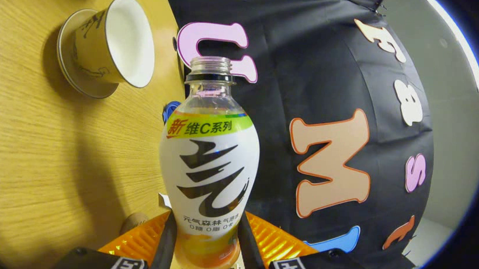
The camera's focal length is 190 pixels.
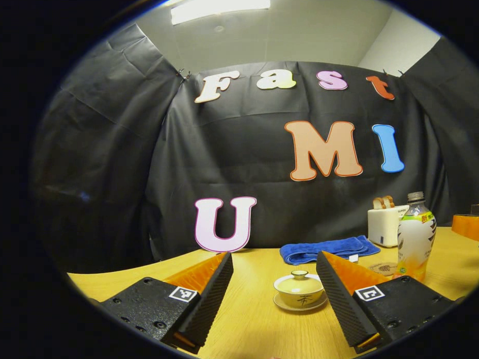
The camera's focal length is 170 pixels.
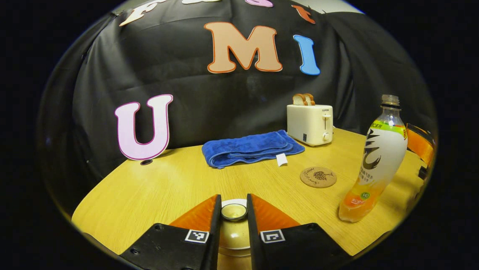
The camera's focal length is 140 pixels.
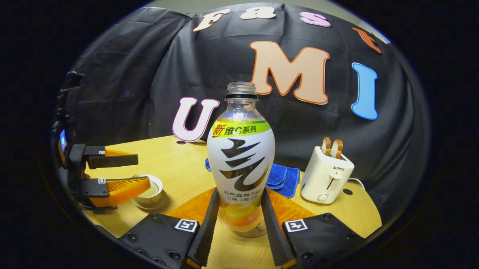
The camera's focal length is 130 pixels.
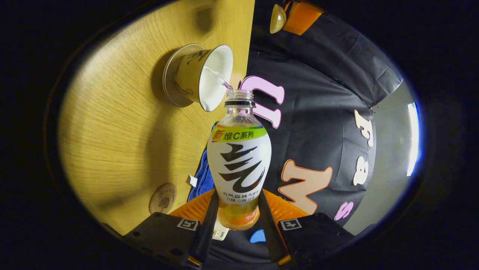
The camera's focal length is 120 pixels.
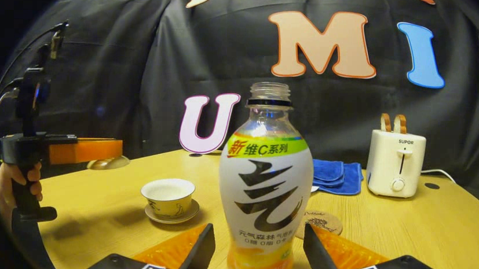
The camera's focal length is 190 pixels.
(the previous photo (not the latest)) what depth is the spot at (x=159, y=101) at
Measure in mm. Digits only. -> 102
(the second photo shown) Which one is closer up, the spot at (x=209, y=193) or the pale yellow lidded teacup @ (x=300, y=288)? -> pale yellow lidded teacup @ (x=300, y=288)
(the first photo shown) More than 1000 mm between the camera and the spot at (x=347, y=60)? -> No
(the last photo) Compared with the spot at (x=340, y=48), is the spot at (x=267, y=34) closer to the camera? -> No
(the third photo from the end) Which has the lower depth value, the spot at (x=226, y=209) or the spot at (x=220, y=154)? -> spot at (x=220, y=154)
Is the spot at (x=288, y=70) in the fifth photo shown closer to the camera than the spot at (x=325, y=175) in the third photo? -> No
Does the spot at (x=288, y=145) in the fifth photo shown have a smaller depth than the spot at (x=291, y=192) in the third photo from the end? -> No
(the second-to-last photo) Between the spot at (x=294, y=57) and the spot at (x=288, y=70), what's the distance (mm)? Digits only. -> 165
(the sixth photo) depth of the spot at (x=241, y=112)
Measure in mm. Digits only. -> 713
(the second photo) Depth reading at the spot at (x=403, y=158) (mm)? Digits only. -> 532
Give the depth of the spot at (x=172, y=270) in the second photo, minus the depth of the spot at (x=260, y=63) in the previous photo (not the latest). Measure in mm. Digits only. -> -204
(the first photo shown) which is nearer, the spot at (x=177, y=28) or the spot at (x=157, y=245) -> spot at (x=157, y=245)
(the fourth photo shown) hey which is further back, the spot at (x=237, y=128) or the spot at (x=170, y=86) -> spot at (x=170, y=86)
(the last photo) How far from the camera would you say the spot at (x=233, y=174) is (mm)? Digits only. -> 99
